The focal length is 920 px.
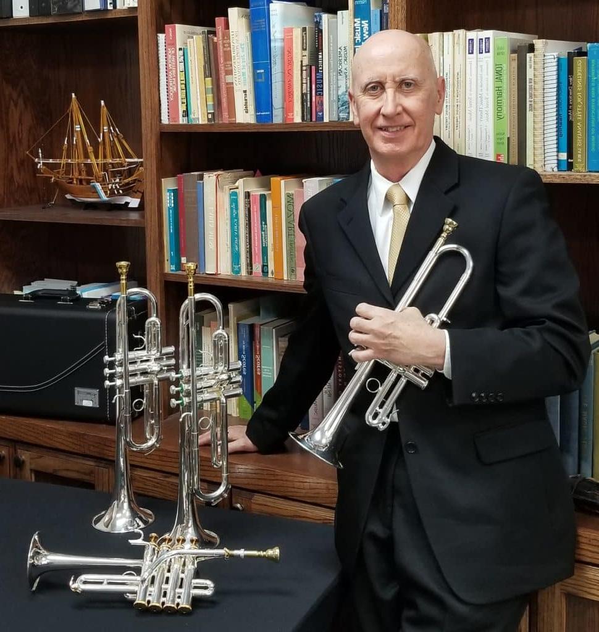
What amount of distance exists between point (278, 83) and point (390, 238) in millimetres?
656

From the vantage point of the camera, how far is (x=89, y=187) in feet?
8.86

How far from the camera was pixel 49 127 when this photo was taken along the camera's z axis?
295cm

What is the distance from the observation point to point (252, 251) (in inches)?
92.1

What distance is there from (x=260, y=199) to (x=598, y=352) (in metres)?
0.89

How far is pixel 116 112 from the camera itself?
2.89 meters

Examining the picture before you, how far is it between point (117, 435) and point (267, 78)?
0.95 meters

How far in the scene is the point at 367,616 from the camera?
179 cm

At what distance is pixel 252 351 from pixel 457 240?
917mm

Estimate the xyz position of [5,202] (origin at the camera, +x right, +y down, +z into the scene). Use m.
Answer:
(-0.90, -0.35, 2.83)

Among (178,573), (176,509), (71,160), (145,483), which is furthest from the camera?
(71,160)

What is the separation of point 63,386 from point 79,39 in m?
1.17

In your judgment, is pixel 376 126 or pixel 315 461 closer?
pixel 376 126

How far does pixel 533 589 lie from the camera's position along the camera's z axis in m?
1.65

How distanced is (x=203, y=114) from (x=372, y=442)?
3.38 ft

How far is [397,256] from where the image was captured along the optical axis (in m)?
1.71

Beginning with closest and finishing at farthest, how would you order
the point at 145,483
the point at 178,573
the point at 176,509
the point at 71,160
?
the point at 178,573
the point at 176,509
the point at 145,483
the point at 71,160

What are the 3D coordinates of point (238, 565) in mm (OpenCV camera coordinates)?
(-108, 440, 1629)

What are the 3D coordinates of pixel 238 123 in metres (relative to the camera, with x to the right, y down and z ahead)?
(-0.15, -0.47, 2.25)

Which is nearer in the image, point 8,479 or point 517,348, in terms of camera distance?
point 517,348

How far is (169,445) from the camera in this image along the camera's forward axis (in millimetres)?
2287

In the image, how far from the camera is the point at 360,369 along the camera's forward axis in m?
1.68

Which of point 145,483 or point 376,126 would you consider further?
point 145,483
